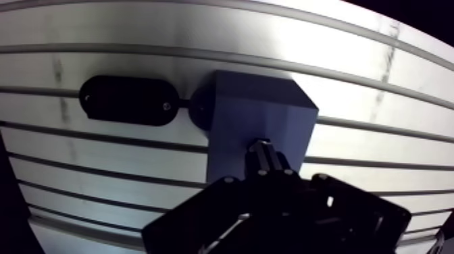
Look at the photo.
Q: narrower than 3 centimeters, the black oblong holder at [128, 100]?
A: Nope
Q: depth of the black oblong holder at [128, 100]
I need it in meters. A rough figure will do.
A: 0.23 meters
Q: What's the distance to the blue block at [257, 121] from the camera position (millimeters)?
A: 180 millimeters
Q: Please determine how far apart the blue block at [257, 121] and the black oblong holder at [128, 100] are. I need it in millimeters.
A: 125 millimeters
